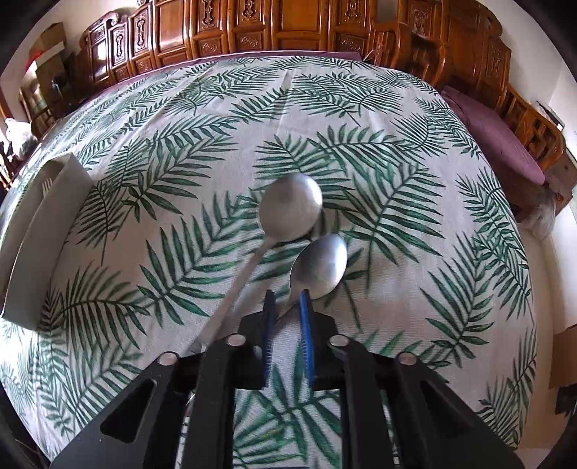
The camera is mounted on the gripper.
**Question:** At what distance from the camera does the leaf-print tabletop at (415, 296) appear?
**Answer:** 128mm

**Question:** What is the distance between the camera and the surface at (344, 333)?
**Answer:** 120mm

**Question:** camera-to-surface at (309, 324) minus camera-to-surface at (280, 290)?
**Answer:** -43mm

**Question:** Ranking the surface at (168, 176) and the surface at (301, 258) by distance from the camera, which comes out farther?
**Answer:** the surface at (168, 176)

